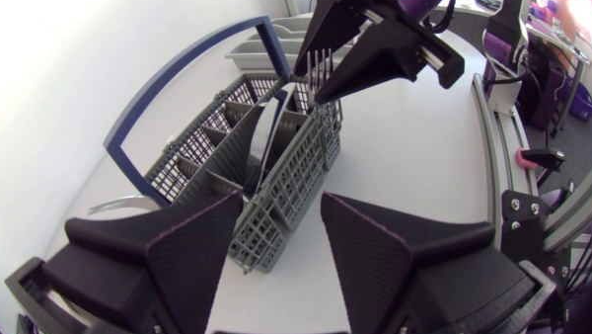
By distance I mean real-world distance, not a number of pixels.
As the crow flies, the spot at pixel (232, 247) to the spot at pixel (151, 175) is 14 cm.
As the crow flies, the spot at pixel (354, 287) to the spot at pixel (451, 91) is 45 cm.
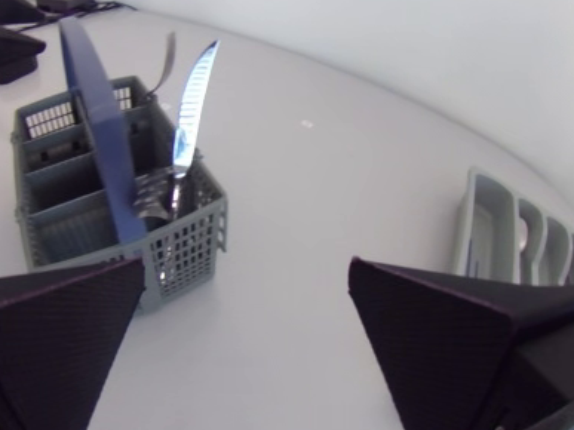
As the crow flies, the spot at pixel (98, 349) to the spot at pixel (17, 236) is 34 cm.
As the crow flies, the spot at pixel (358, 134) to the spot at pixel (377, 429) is 44 cm.
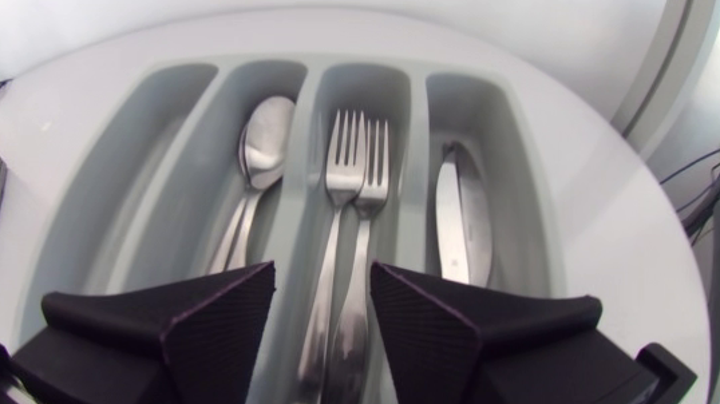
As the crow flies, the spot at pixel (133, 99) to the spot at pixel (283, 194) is 15 cm.
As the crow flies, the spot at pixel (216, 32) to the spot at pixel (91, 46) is 38 cm.
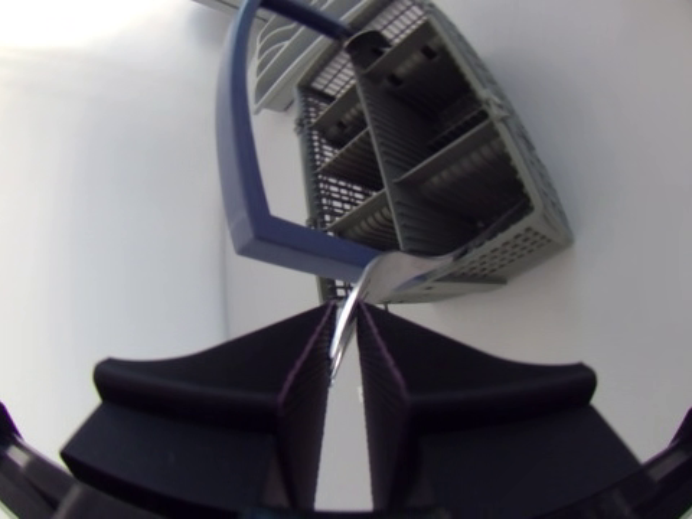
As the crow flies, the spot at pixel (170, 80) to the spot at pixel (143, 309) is 66 cm.
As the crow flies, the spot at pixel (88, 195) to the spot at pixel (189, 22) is 80 cm.
